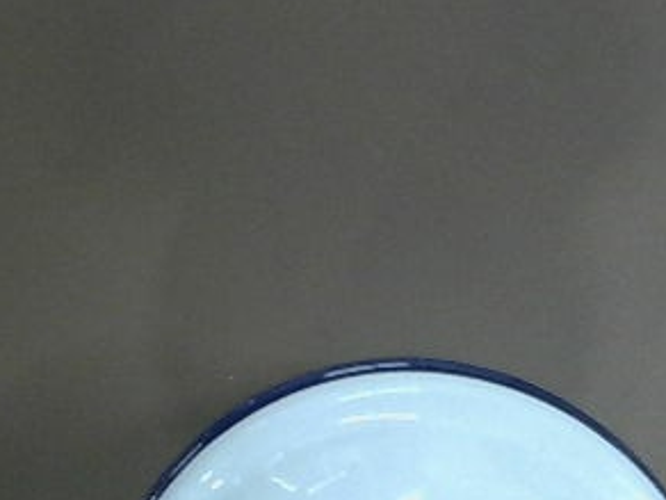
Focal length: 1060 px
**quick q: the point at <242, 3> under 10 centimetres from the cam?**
no

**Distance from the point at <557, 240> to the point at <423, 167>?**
Just about 4 centimetres.

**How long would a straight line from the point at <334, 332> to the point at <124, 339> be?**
approx 6 centimetres

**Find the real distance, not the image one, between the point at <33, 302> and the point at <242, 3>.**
The distance is about 10 centimetres.

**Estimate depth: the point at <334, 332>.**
28 centimetres.

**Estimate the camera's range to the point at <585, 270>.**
That's 28 centimetres.

